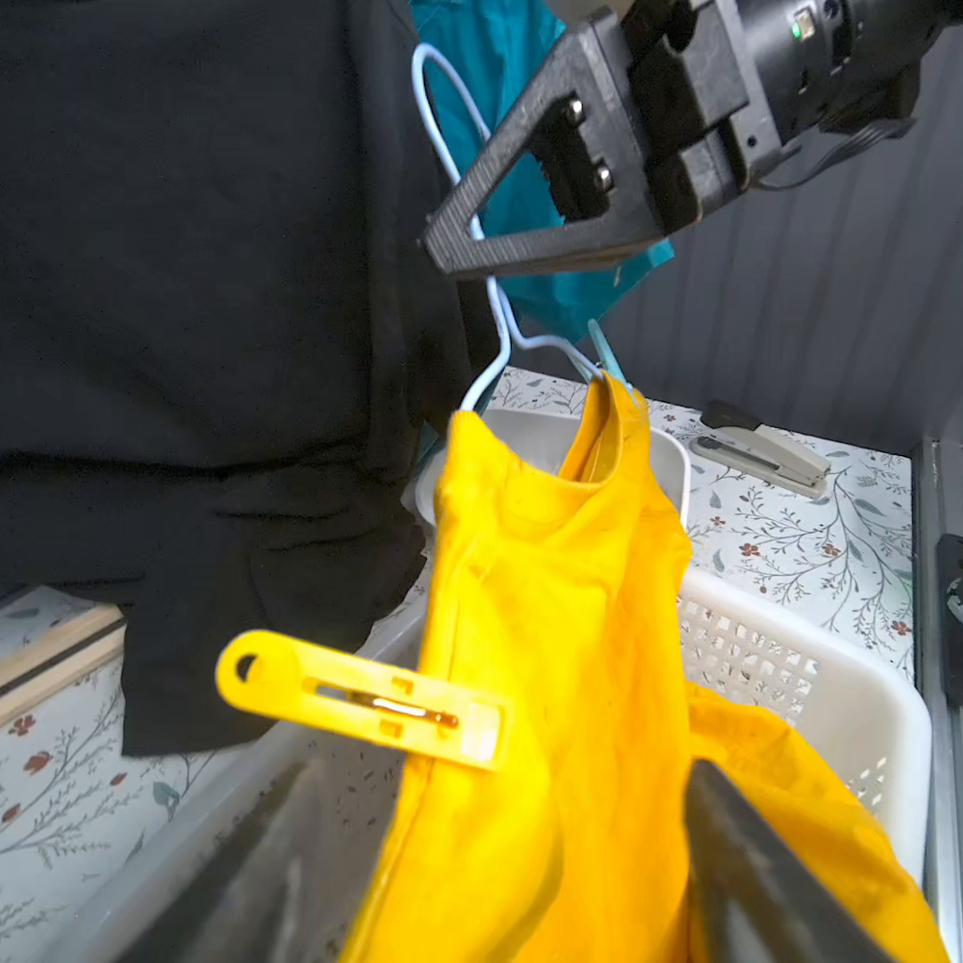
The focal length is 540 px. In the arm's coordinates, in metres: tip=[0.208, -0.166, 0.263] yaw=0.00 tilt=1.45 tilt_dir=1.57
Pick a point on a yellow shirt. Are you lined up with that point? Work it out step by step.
Yellow shirt: pixel (561, 625)
Spot straight below the gripper: below the image
Error right in the image ≈ 0.020 m
Error up in the image ≈ 0.070 m
Image right, in the arm's axes = (cos(yaw), sin(yaw)) = (cos(0.00), sin(0.00)) = (1.000, 0.000)
Image up, in the arm's axes = (-sin(yaw), cos(yaw)) = (0.000, 1.000)
Move = error right · image right + error up · image up = 0.020 · (1.000, 0.000) + 0.070 · (0.000, 1.000) = (0.020, 0.070) m
New position = tip + move = (0.208, -0.166) + (0.020, 0.070) = (0.228, -0.096) m
Length of the move = √(0.020² + 0.070²) = 0.073 m
Lined up (within 0.02 m)? 0.073 ≥ 0.02, so no
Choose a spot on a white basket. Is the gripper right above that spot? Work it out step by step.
White basket: pixel (811, 668)
Spot straight below the gripper: below the image
Error right in the image ≈ 0.179 m
Error up in the image ≈ 0.154 m
Image right, in the arm's axes = (cos(yaw), sin(yaw)) = (cos(0.00), sin(0.00)) = (1.000, 0.000)
Image up, in the arm's axes = (-sin(yaw), cos(yaw)) = (0.000, 1.000)
Move = error right · image right + error up · image up = 0.179 · (1.000, 0.000) + 0.154 · (0.000, 1.000) = (0.179, 0.154) m
New position = tip + move = (0.208, -0.166) + (0.179, 0.154) = (0.387, -0.012) m
Length of the move = √(0.179² + 0.154²) = 0.236 m
Lined up (within 0.02 m)? 0.236 ≥ 0.02, so no
